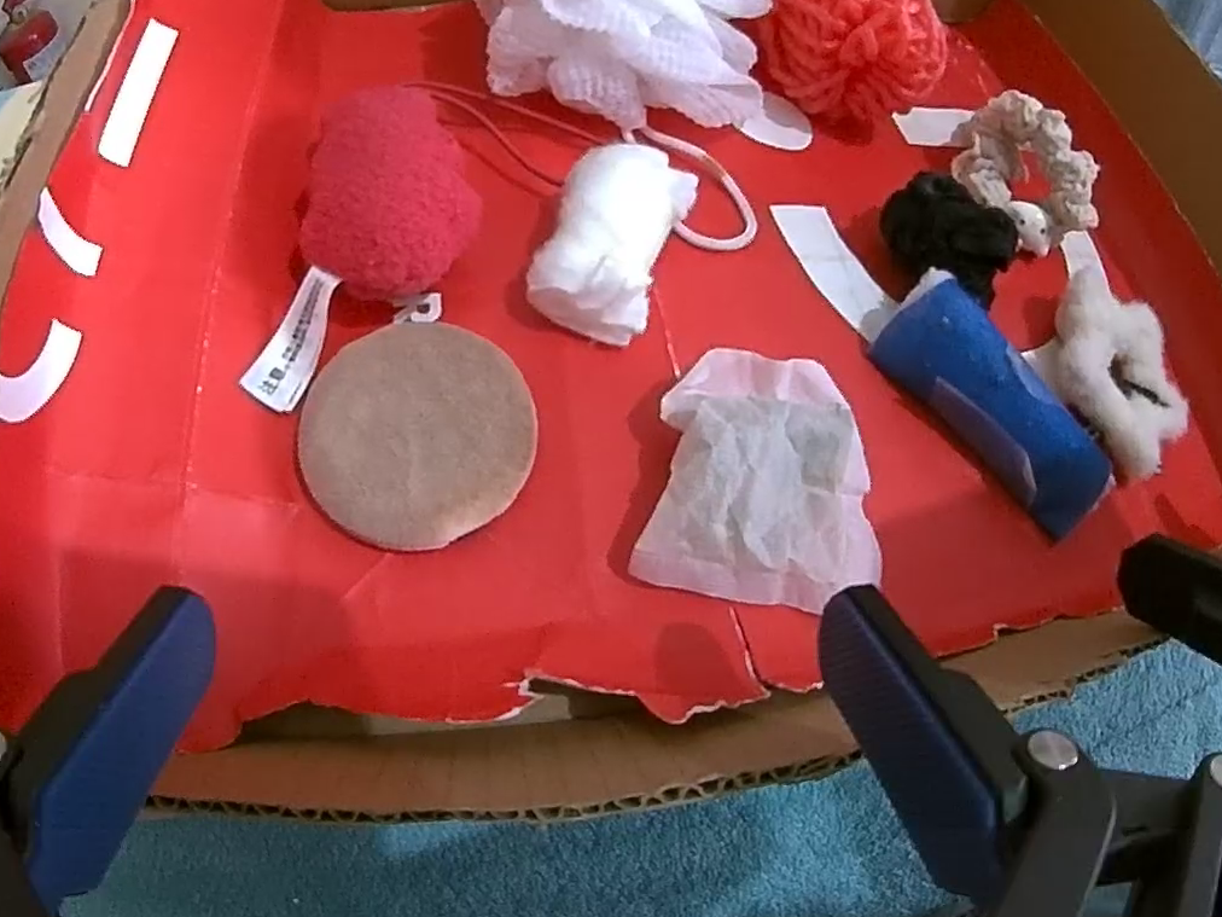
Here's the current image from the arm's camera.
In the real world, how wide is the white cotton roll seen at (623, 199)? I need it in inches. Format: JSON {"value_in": 1.0}
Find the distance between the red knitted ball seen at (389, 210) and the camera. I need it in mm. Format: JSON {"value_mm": 166}
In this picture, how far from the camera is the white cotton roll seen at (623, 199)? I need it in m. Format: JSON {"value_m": 0.174}
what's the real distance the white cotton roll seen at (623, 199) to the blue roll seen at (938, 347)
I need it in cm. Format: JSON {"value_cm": 8.7}
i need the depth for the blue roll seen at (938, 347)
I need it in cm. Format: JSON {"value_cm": 16.1}
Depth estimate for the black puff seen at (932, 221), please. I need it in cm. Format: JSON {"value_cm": 17.2}
